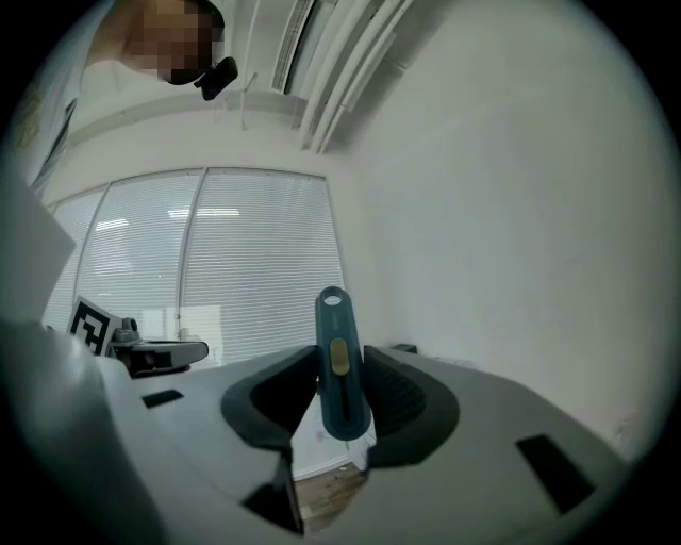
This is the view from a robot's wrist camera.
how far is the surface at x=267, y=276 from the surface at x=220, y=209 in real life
Best guess: 0.63 meters.
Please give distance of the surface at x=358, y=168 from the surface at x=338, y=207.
The distance is about 0.49 meters.
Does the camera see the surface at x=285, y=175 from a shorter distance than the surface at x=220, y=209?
no
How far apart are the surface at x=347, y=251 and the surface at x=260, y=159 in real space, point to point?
Roughly 1.17 meters in a straight line.
